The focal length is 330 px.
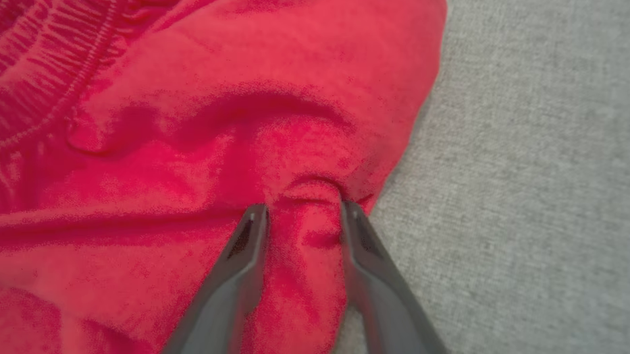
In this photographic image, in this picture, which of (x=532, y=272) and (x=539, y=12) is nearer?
(x=532, y=272)

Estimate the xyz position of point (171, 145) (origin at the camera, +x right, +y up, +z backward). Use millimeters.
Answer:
(-50, 11, -114)

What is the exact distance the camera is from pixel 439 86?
0.397 ft

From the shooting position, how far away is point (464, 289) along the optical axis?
9.1cm

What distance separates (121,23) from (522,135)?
5.82 inches

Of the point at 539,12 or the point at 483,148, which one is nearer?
the point at 483,148

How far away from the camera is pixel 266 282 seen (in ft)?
0.315

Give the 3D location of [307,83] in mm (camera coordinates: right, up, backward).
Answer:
(-2, 27, -99)

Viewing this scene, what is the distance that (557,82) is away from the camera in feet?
0.382

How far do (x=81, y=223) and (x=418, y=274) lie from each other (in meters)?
0.112

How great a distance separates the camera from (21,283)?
102mm

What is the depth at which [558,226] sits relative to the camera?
0.096 m

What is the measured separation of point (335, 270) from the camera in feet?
0.319

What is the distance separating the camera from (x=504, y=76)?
0.120 m

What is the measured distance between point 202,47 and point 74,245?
0.266 feet

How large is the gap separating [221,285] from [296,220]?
34 mm

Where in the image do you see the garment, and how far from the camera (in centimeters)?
(163, 112), 10.8 centimeters
